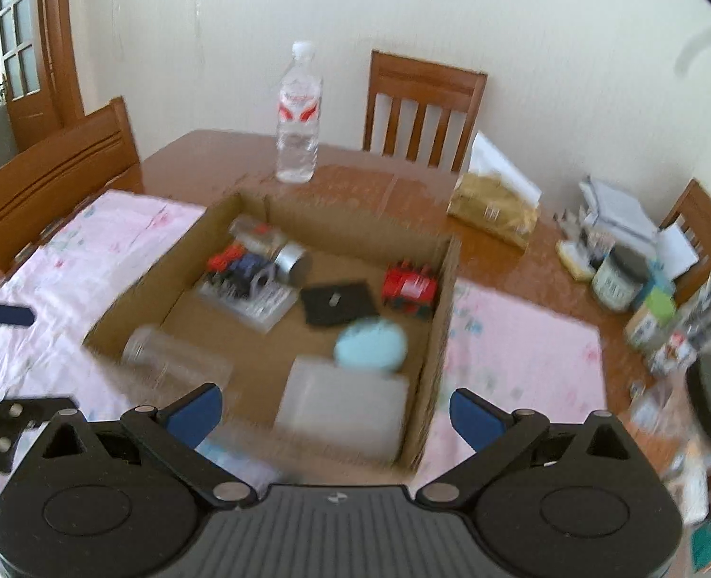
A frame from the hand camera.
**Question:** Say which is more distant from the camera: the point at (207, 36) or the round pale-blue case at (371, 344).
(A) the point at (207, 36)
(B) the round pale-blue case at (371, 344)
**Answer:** A

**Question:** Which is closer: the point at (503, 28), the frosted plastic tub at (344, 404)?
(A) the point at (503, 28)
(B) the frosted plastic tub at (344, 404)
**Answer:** B

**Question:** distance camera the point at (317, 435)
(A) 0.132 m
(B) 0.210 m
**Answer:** B

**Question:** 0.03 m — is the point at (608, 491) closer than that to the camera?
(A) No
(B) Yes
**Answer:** A

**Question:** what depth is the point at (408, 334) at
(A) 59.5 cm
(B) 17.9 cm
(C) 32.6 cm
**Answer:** C

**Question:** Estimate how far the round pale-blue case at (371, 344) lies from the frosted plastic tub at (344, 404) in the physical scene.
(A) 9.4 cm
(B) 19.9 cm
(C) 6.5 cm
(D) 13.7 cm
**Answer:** C

